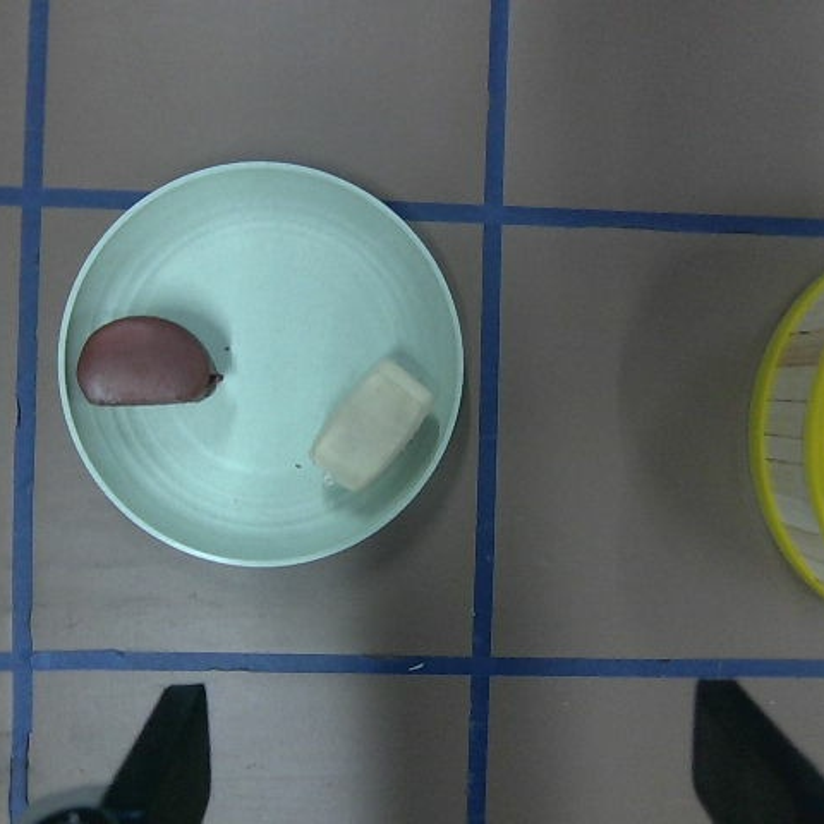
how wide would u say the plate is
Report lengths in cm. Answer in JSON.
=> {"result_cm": 20.0}
